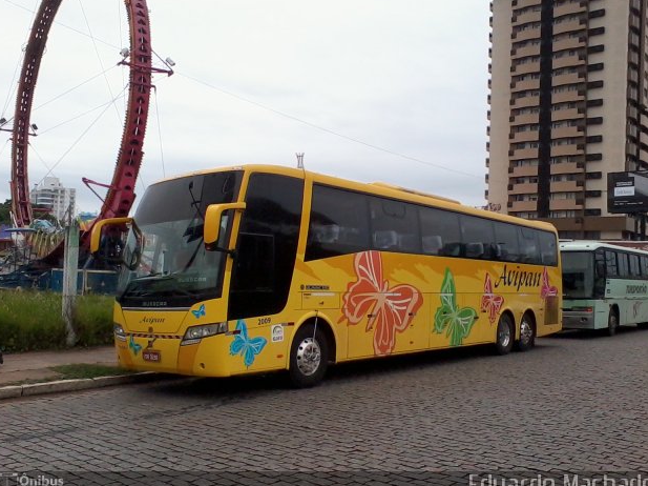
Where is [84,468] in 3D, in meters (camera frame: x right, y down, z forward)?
(-2.02, 1.90, 5.65)

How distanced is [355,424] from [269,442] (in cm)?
128

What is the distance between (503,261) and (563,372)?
13.5ft

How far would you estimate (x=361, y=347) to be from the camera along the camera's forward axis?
11.4 m

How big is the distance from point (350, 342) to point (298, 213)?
2.43 m

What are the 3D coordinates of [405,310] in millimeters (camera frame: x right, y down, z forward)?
(1528, 1264, 12489)

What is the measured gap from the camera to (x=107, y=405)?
8687mm

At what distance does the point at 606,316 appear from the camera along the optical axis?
21812 millimetres

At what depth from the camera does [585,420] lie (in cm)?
792

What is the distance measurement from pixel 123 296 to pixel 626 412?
7.06 m

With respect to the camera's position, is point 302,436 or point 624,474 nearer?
point 624,474

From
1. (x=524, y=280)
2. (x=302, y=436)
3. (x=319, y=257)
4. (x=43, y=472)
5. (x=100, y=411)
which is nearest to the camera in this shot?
(x=43, y=472)

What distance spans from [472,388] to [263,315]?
3.48m

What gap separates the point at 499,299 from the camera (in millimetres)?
15687

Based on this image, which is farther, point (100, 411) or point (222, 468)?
point (100, 411)

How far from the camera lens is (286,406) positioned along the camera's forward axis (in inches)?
342

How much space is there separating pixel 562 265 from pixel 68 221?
1541 centimetres

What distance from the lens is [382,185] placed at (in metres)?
12.5

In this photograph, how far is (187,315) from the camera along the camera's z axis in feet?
29.5

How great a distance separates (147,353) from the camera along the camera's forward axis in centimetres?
938

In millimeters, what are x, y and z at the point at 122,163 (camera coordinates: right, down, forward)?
(-9945, -3910, 33036)

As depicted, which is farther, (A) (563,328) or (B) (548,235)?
(A) (563,328)

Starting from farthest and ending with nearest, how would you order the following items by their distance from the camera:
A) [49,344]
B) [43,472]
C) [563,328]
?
[563,328], [49,344], [43,472]
